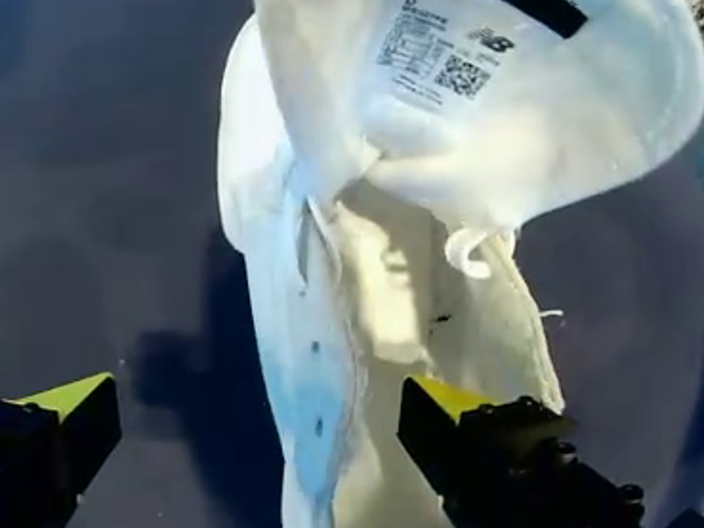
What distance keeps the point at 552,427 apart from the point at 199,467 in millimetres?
164

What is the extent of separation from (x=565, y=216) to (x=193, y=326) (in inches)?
8.57

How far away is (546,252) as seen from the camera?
0.21 metres

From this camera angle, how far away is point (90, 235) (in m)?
0.17

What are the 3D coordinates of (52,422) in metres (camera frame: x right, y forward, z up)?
(-0.056, 0.059, -0.034)

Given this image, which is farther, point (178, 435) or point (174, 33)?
point (174, 33)

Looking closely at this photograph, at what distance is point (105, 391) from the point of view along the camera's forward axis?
0.290ft

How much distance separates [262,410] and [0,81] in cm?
26.7

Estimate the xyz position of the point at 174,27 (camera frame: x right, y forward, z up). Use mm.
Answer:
(-101, 195, 143)

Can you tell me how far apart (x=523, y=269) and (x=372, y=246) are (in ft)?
0.30

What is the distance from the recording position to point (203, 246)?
7.23 inches

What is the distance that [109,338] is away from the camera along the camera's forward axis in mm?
170

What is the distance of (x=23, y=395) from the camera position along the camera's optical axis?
0.15 metres

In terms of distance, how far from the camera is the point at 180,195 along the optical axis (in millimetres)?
185

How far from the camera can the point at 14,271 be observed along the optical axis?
6.38 inches

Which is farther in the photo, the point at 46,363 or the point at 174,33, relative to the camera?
the point at 174,33

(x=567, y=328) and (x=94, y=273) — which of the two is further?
(x=567, y=328)

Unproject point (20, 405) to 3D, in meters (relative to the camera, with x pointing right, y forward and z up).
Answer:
(-0.067, 0.060, -0.033)

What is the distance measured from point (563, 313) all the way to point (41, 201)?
0.993 feet

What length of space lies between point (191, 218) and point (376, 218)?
0.294ft

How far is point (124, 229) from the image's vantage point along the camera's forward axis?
0.18m
